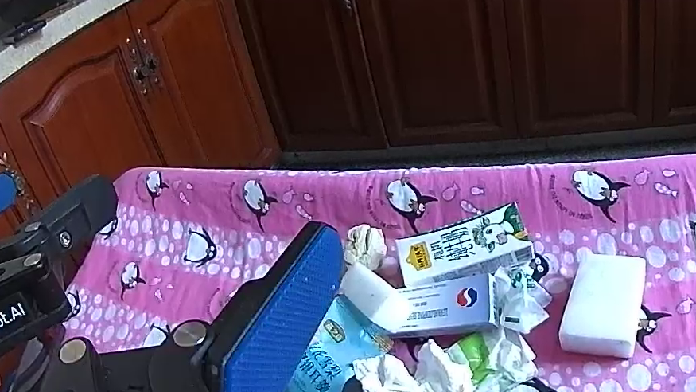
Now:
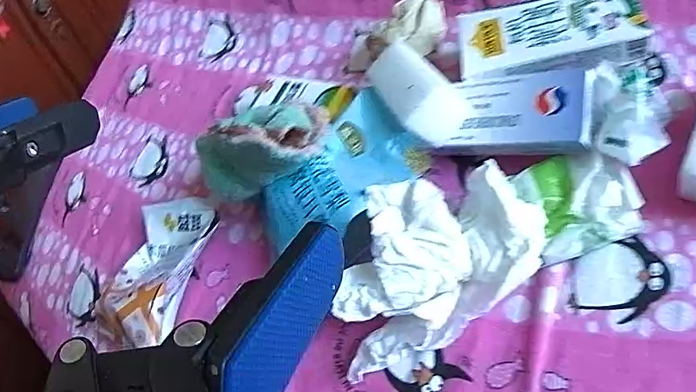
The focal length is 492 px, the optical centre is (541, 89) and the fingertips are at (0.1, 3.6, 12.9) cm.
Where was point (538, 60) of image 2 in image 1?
[456, 270]
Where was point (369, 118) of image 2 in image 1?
[344, 316]
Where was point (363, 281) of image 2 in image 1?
out of view
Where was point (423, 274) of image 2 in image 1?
out of view
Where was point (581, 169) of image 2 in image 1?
[492, 339]
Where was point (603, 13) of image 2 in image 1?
[496, 233]
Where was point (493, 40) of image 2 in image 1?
[422, 258]
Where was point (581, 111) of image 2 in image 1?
[487, 302]
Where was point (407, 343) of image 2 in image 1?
out of view
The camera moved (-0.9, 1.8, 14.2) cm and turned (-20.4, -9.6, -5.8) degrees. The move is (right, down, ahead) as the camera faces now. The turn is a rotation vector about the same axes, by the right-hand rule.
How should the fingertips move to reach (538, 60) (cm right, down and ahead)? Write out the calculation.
Same point in image 1: (456, 270)
Lens distortion: too large to triangulate
Estimated depth: about 30.1 cm
Right of the camera = (x - centre x) * depth / focal length = (538 - 541) * 30.1 / 492 = -0.2 cm
Down from the camera = (y - centre y) * depth / focal length = (60 - 89) * 30.1 / 492 = -1.8 cm
Offset = (right, down, depth) - fingertips = (-0.2, -1.8, 30.1) - (0.1, 3.6, 12.9) = (-0.3, -5.4, 17.2) cm
Between the fingers? no
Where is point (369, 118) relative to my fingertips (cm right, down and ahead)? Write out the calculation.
Same point in image 1: (344, 316)
Lens distortion: too large to triangulate
Estimated depth: about 26.9 cm
Right of the camera: about -9.9 cm
Down from the camera: about 1.7 cm
Offset = (right, down, depth) - fingertips = (-9.9, 1.7, 26.9) - (0.1, 3.6, 12.9) = (-10.0, -1.9, 14.0) cm
Between the fingers? no
